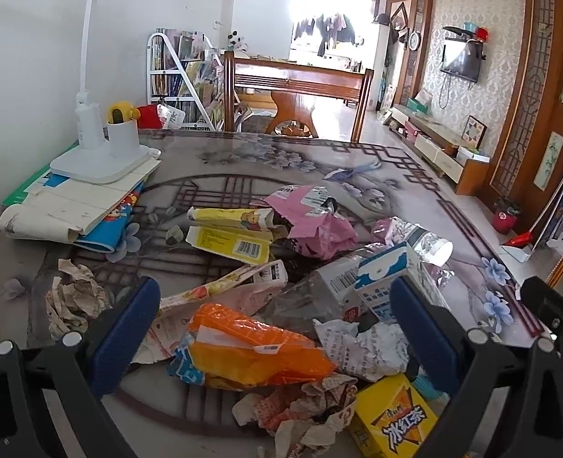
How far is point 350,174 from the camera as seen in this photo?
1.878 feet

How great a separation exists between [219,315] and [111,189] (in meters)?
0.318

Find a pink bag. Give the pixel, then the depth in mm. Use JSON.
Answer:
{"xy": [314, 223], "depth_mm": 258}

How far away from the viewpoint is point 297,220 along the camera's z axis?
267 mm

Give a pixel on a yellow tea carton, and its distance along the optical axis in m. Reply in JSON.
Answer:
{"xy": [391, 424], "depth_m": 0.160}

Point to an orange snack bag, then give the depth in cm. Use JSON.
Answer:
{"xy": [255, 353], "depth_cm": 15.8}

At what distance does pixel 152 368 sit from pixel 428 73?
4.293 meters

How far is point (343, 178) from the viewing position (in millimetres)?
551

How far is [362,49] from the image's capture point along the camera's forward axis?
4340 mm

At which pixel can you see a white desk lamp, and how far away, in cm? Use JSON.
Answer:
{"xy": [95, 150], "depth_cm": 44.5}

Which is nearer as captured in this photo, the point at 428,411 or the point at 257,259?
the point at 428,411

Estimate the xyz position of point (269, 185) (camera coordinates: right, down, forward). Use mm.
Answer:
(-21, -76, 491)

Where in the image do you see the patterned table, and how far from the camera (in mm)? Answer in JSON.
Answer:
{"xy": [232, 168], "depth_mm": 530}

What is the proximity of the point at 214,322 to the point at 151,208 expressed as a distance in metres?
0.283

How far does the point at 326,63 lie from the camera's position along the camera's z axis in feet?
14.781

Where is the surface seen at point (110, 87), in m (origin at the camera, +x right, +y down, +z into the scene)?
(-0.540, -0.429, 0.675)

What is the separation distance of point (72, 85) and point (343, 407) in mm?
781

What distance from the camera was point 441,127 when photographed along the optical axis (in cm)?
280.4

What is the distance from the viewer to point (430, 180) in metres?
0.599

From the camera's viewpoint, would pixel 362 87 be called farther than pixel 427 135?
No

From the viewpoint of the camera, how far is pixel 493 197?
2.112 m

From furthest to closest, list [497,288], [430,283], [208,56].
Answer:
[208,56] → [497,288] → [430,283]
